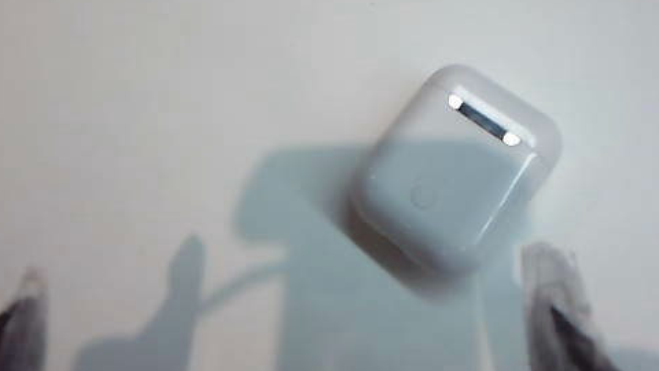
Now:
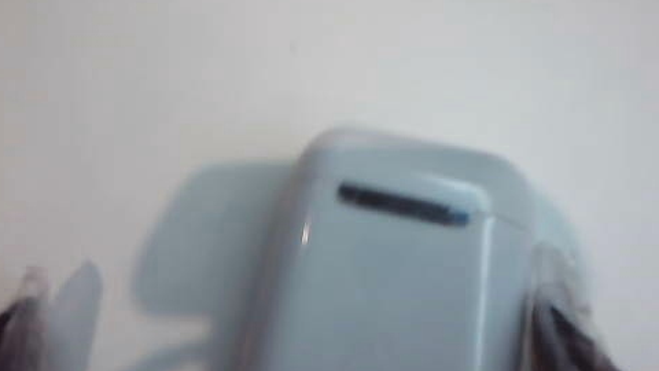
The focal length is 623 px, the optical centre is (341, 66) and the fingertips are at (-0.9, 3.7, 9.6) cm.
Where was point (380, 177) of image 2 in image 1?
[474, 99]
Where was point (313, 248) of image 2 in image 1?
[424, 124]
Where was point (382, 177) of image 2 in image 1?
[475, 100]
